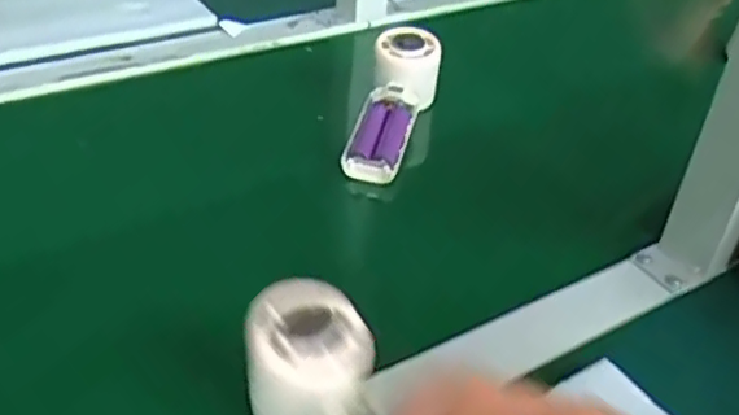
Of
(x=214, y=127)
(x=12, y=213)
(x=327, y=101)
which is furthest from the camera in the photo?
(x=327, y=101)

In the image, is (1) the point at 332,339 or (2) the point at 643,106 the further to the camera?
(2) the point at 643,106

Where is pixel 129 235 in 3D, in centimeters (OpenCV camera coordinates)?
(-20.5, 2.4, 66.6)

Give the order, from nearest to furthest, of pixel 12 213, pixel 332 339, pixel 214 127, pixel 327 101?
pixel 332 339
pixel 12 213
pixel 214 127
pixel 327 101

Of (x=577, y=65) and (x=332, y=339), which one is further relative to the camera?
(x=577, y=65)

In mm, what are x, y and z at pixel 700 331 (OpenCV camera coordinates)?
(201, 75, 472)

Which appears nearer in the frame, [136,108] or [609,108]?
[136,108]

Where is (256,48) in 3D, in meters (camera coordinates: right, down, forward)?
(-0.110, -0.153, 0.753)

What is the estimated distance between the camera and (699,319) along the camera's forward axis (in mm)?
479

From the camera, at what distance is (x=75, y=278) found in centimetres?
65.8

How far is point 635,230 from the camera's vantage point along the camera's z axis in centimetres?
58.9

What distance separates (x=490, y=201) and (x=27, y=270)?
1.301 ft

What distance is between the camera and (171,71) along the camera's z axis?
687mm

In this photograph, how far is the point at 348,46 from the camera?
0.809 metres

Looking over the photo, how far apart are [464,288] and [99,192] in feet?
1.110

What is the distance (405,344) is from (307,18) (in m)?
0.349

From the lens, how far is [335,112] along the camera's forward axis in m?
0.829

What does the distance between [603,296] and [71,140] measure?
44.2cm

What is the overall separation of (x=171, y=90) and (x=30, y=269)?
19.3cm

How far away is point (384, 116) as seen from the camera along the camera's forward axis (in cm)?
61.8

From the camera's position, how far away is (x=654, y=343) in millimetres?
461

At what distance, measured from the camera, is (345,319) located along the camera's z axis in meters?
0.392

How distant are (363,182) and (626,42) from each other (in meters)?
0.417
